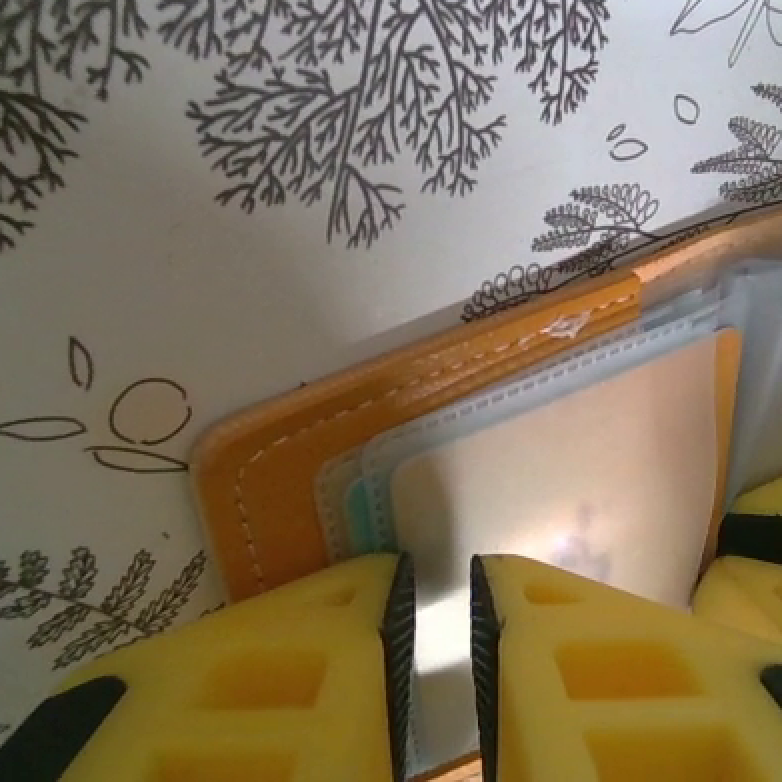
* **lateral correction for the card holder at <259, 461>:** 19 mm to the left
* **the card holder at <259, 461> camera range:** 78 mm
